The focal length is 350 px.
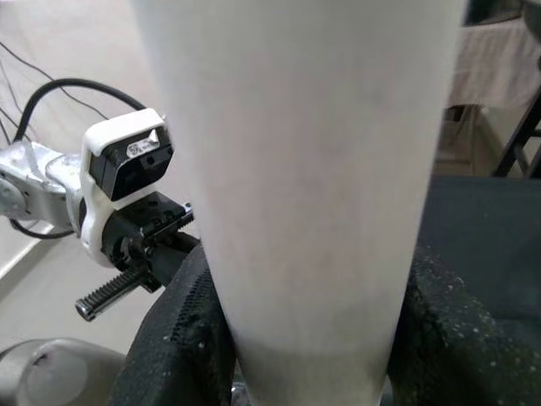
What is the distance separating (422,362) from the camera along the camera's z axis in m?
0.06

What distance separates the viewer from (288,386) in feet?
0.23

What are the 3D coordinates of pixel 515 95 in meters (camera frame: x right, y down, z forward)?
(0.676, -0.297, 0.959)

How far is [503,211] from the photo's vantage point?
35.0 cm

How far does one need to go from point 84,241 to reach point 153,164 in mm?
81

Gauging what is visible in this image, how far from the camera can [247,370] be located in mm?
71

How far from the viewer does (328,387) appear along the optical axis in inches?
2.69

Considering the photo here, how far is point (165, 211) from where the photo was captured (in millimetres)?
236

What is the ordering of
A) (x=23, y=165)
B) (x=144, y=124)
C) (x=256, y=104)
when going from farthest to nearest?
(x=23, y=165) > (x=144, y=124) > (x=256, y=104)

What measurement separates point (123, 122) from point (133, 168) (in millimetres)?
28

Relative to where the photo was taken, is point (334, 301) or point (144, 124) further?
point (144, 124)

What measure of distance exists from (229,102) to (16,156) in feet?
1.06

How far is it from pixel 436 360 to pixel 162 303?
49 millimetres

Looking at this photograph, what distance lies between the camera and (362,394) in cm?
6.8

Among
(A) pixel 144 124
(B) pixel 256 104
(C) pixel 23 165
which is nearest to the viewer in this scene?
(B) pixel 256 104

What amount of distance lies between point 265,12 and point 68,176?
28.3cm

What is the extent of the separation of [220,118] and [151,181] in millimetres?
190

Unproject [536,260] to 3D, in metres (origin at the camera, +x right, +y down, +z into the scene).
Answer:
(0.227, 0.049, 0.298)

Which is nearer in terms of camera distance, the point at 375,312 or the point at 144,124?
the point at 375,312

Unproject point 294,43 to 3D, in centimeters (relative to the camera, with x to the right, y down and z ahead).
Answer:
(0.3, -2.3, 5.0)

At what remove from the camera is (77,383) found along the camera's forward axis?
32.3 centimetres

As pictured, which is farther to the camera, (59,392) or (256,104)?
(59,392)

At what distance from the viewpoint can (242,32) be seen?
5.0 cm
